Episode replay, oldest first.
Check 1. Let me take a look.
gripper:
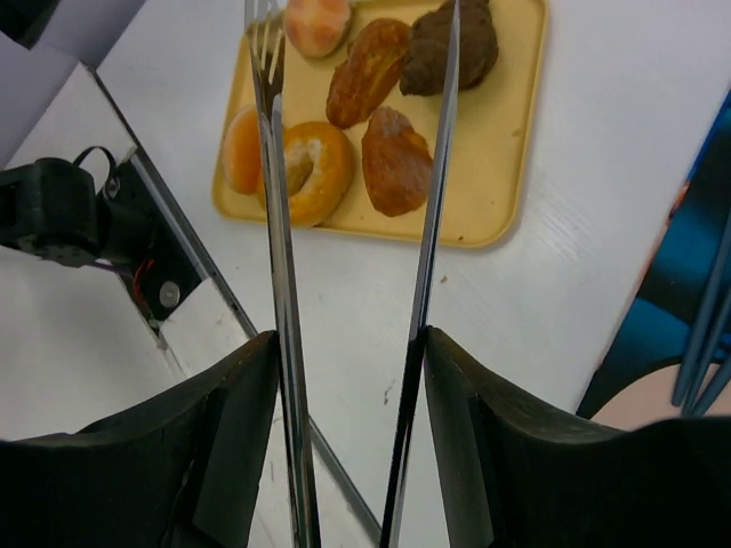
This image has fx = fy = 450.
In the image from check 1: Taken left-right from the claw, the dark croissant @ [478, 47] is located 86 millimeters right.
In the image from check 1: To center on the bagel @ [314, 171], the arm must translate left.
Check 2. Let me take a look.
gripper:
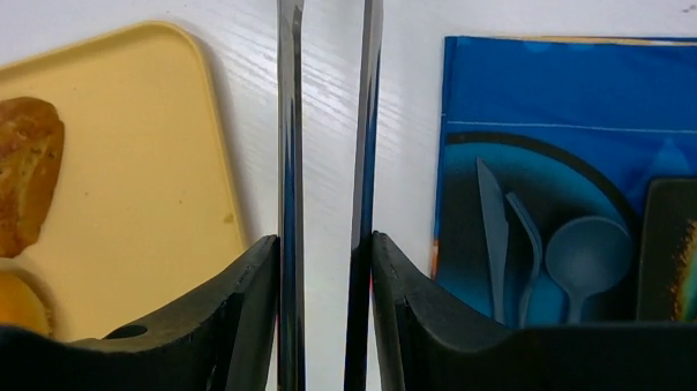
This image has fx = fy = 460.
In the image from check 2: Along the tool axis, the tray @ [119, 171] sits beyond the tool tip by 109 millimeters.
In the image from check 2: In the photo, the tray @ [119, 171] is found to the left of the gripper.
